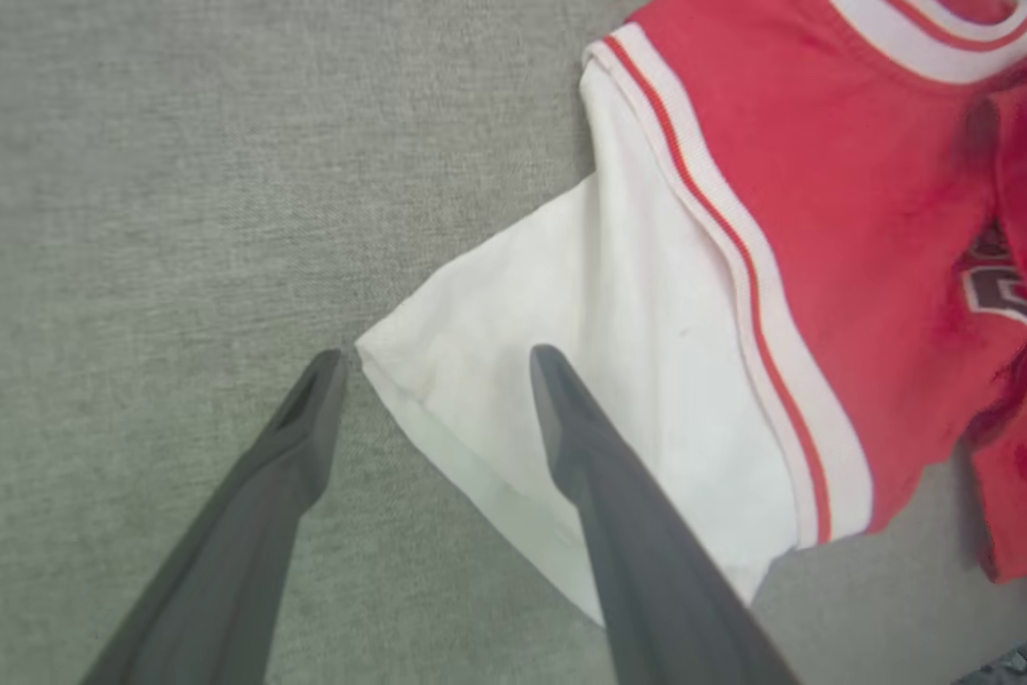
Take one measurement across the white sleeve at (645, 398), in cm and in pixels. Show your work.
Real span ≈ 12.1 cm
Edge pixels: (489, 239), (791, 547)
Apparent span = √((791 − 489)² + (547 − 239)²) = 431 px
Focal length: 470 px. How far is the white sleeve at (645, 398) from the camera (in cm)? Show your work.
Depth = focal length × real span / apparent span = 470 × 12.1 / 431 = 13.2 cm
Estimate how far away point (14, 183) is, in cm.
10.9
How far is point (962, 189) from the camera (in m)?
0.15
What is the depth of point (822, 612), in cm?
13.9
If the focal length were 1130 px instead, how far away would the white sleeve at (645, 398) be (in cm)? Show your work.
Depth = focal length × real span / apparent span = 1130 × 12.1 / 431 = 31.7 cm
